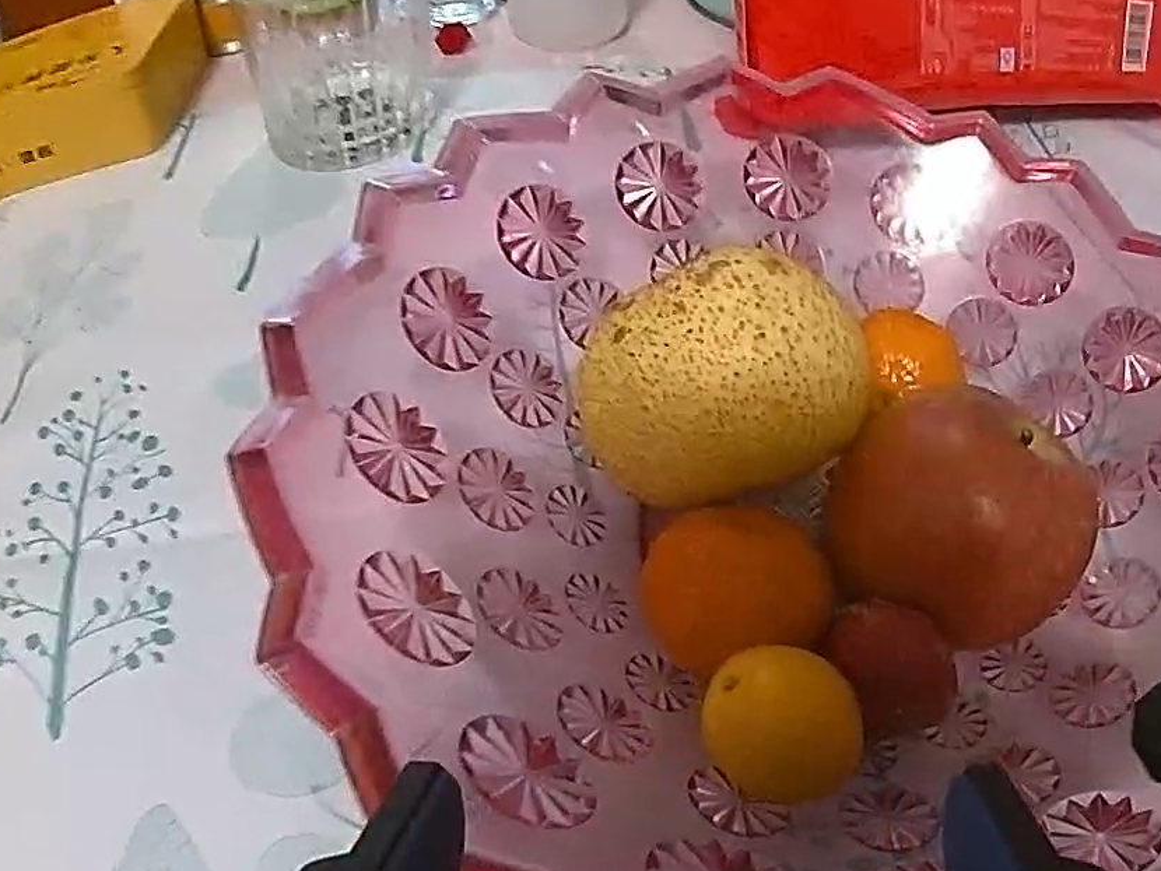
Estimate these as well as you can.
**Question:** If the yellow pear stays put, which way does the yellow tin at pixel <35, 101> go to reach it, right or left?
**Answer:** right

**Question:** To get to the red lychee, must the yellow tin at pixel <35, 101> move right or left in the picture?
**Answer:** right

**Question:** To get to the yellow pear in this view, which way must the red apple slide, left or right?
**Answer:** left

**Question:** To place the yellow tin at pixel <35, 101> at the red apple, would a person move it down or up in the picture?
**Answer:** down

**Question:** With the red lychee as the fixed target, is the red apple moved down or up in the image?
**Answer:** down

